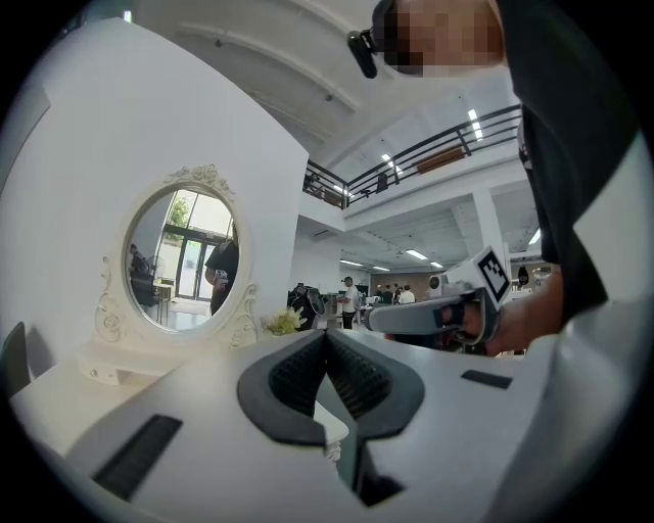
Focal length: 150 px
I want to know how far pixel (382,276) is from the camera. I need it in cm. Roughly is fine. 520 cm
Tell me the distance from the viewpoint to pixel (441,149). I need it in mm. 2126 mm
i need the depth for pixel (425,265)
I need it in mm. 4844 mm
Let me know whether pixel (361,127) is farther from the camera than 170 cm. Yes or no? Yes
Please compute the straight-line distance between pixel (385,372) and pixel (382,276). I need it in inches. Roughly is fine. 217 in
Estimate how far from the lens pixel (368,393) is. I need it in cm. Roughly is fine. 6 cm
